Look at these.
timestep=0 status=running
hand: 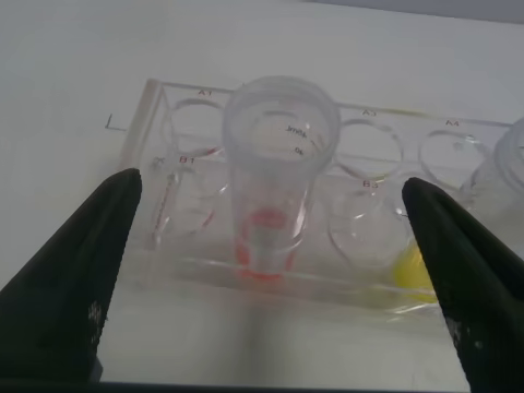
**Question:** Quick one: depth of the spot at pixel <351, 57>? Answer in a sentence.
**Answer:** From where the picture was taken, the spot at pixel <351, 57> is about 0.275 m away.

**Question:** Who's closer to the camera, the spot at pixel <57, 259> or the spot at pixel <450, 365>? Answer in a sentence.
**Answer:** Of the spot at pixel <57, 259> and the spot at pixel <450, 365>, nearest the camera position is the spot at pixel <57, 259>.

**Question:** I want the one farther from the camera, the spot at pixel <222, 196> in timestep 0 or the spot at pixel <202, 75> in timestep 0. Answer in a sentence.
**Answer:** When the spot at pixel <222, 196> in timestep 0 and the spot at pixel <202, 75> in timestep 0 are compared by camera distance, the farther is the spot at pixel <202, 75> in timestep 0.

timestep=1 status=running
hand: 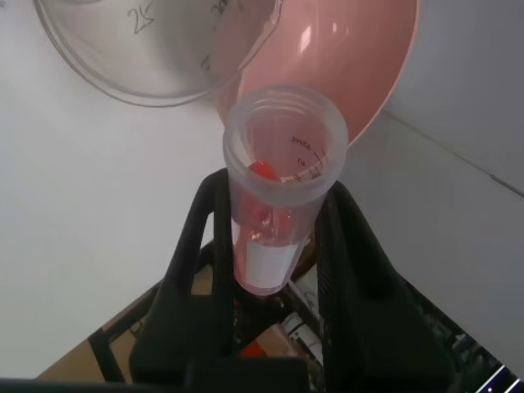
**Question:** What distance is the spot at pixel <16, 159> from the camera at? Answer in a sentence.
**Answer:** The camera is separated from the spot at pixel <16, 159> by 0.200 m.

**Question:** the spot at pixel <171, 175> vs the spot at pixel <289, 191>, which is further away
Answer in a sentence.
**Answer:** Between the spot at pixel <171, 175> and the spot at pixel <289, 191>, the more distant from the lens is the spot at pixel <171, 175>.

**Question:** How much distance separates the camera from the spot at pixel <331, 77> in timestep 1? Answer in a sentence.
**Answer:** The estimated depth of the spot at pixel <331, 77> in timestep 1 from the camera is 0.286 m.

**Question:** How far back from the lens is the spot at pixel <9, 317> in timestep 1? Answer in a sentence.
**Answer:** The z-distance from the camera to the spot at pixel <9, 317> in timestep 1 is 0.272 m.

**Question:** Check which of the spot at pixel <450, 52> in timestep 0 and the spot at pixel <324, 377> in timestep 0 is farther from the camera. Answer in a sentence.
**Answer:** Of the spot at pixel <450, 52> in timestep 0 and the spot at pixel <324, 377> in timestep 0, the more distant from the viewpoint is the spot at pixel <450, 52> in timestep 0.

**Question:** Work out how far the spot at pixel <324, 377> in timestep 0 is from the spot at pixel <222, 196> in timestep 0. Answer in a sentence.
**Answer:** A straight line from the spot at pixel <324, 377> in timestep 0 to the spot at pixel <222, 196> in timestep 0 would be 0.108 m long.

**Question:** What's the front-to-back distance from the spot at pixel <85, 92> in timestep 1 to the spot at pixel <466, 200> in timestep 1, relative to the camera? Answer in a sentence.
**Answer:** The range offset of the spot at pixel <466, 200> in timestep 1 beyond the spot at pixel <85, 92> in timestep 1 is 0.214 m.

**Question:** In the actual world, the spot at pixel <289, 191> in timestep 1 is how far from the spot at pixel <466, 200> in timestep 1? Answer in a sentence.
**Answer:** Going straight from the spot at pixel <289, 191> in timestep 1 to the spot at pixel <466, 200> in timestep 1 covers 0.389 m.

